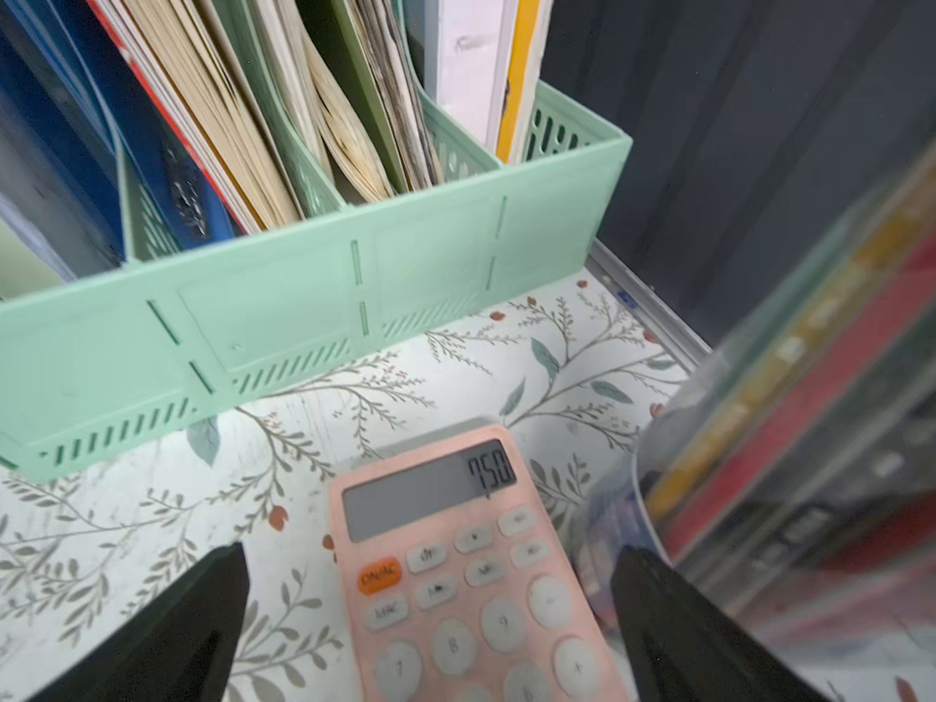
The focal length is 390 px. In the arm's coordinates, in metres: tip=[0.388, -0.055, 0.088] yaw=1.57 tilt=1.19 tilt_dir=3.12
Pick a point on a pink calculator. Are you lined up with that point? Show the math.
Pink calculator: at (468, 583)
Spot straight below the gripper: (429, 625)
Error right in the image ≈ 0.016 m
Error up in the image ≈ 0.013 m
Image right, in the arm's axes = (cos(yaw), sin(yaw)) = (cos(1.57), sin(1.57)) = (0.001, 1.000)
Image up, in the arm's axes = (-sin(yaw), cos(yaw)) = (-1.000, 0.001)
Move = error right · image right + error up · image up = 0.016 · (0.001, 1.000) + 0.013 · (-1.000, 0.001) = (-0.013, 0.016) m
Goal = tip + move = (0.388, -0.055) + (-0.013, 0.016) = (0.375, -0.039) m
Length of the move = √((-0.013)² + 0.016²) = 0.021 m
Lined up (within 0.02 m)? 0.021 ≥ 0.02, so no
